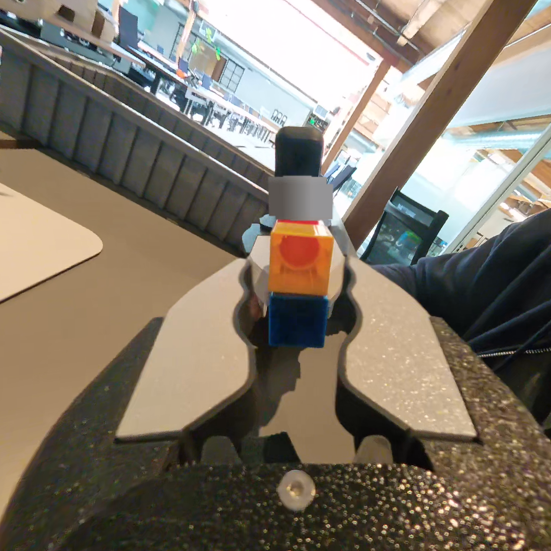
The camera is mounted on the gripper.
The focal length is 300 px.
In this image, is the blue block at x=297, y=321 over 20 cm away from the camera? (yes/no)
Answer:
no
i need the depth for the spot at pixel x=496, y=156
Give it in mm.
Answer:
around 3903 mm
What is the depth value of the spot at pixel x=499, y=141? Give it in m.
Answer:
around 3.584 m
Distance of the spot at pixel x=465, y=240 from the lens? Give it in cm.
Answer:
around 295.5 cm
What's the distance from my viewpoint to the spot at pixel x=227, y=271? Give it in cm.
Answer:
around 11.6 cm
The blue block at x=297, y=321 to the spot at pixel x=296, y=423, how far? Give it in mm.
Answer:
around 124 mm
